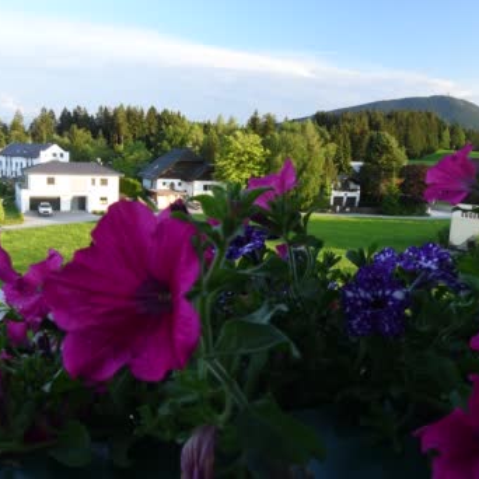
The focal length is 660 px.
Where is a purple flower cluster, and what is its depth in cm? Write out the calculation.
Pixel: (390, 292)
Edges: (346, 321), (447, 251)
Span in pixels = √((447 - 346)² + (321 - 251)²) = 123 px
True span ≈ 9.0 cm
Distance = focal length · true span / span in pixels = 660 · 9.0 / 123 = 48.3 cm
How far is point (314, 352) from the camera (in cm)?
48.8
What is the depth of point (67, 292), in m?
0.47
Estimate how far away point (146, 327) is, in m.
0.47
